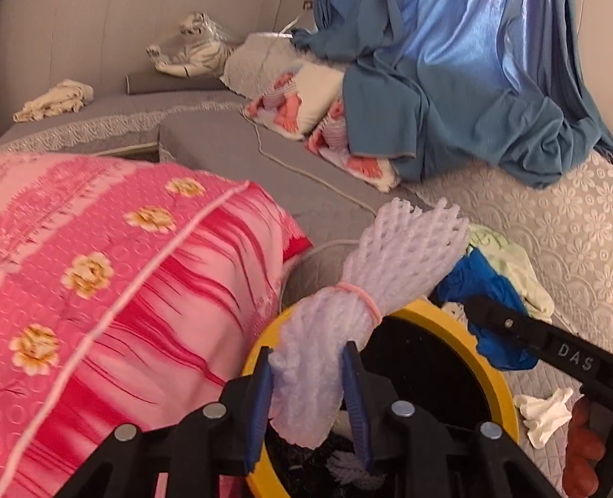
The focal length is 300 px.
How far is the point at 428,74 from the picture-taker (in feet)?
2.929

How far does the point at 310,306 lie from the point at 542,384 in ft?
1.837

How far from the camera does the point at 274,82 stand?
1.204 m

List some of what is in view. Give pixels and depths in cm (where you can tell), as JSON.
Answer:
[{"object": "yellow-rimmed black trash bin", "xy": [507, 402], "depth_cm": 22.1}, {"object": "pink floral quilt", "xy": [65, 291], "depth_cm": 17.6}, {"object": "white foam fruit net", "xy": [369, 291]}]

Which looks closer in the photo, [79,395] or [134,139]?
[79,395]

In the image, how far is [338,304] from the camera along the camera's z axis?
0.121 m

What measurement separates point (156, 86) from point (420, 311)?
2037 millimetres

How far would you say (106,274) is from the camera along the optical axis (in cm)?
20.0

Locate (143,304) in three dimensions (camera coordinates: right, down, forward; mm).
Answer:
(-123, 39, 198)

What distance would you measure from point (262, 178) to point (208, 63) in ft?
5.321

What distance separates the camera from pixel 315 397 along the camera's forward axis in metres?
0.105

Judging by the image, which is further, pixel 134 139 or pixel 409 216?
pixel 134 139

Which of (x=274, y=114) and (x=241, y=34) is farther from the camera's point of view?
(x=241, y=34)

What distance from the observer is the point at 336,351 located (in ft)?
0.359

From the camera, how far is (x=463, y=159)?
723mm

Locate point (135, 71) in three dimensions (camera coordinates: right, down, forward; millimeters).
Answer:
(-1200, -1309, 1575)

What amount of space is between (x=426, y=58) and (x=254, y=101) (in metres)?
0.756

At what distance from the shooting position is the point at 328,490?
287 millimetres
